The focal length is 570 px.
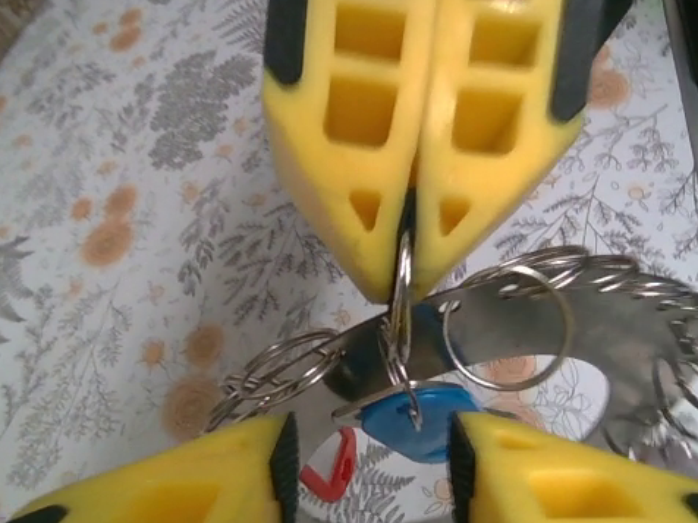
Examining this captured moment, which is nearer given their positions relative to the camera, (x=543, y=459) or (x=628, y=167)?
(x=543, y=459)

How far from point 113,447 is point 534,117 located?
0.363m

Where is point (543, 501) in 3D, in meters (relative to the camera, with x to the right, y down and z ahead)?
(0.024, 0.030, 0.072)

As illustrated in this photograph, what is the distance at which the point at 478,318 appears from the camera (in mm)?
125

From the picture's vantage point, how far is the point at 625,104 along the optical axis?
1.292 feet

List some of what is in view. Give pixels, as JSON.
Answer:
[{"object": "keyring", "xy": [578, 325]}, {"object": "small ring", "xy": [399, 283]}]

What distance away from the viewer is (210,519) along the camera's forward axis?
63mm

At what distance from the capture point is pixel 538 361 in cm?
32.1

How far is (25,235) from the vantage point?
0.498 meters

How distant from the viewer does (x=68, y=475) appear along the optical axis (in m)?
0.369

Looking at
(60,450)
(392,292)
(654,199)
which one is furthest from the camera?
(60,450)

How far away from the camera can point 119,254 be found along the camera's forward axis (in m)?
0.455

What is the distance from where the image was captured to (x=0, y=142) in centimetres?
58.3

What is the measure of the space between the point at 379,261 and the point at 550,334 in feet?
0.206

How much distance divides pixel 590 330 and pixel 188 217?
1.226 feet

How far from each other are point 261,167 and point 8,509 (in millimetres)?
287

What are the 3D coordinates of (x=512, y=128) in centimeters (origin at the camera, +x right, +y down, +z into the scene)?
(2.6, -2.1, 8.9)

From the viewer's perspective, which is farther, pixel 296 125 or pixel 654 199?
pixel 654 199
